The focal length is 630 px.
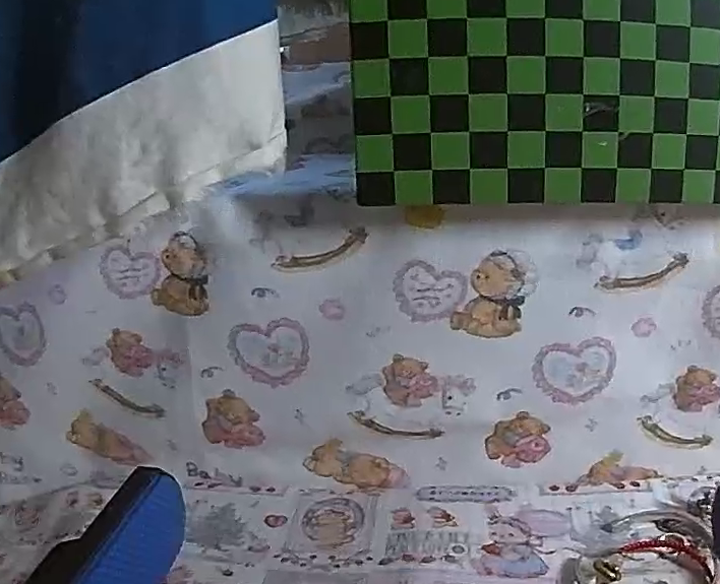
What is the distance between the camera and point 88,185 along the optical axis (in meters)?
0.198

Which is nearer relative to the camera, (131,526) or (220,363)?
(131,526)

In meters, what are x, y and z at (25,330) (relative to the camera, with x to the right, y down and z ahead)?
(-0.166, 0.019, 0.277)

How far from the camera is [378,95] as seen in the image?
0.206 m

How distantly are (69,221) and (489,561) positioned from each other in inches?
8.05

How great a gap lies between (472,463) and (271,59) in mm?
193

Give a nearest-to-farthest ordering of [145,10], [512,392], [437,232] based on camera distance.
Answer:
[145,10], [437,232], [512,392]

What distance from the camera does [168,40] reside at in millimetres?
183

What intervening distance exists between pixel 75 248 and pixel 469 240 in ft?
0.490

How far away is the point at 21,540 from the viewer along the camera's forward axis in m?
0.272

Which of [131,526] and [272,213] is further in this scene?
[272,213]

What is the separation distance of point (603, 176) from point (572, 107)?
0.091 ft

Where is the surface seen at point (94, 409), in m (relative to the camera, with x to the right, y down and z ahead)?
(-0.137, 0.059, 0.295)

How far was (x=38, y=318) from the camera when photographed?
0.274 m

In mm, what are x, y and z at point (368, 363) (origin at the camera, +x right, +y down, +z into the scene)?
(3, 30, 264)

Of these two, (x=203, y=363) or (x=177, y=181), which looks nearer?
(x=177, y=181)

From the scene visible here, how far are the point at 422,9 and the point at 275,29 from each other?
5.2 centimetres

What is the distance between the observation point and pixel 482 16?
19.1cm

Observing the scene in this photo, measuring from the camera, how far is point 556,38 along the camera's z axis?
190 millimetres

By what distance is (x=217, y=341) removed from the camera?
10.68 inches

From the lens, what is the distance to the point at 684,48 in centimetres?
18.4

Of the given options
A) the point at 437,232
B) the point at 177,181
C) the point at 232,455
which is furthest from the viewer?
the point at 232,455

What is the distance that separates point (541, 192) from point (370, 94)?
0.069 metres
